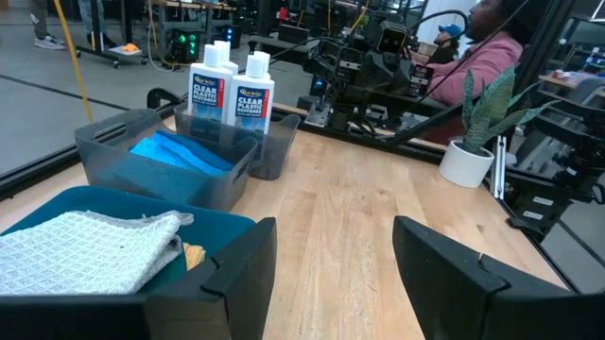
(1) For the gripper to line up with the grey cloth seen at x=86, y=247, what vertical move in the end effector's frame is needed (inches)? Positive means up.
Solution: -2.4
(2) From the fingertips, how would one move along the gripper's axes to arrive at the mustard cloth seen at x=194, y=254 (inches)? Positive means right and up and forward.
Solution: (-4.3, -4.1, 5.2)
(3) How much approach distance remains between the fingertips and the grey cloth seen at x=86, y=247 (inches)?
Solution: 3.0
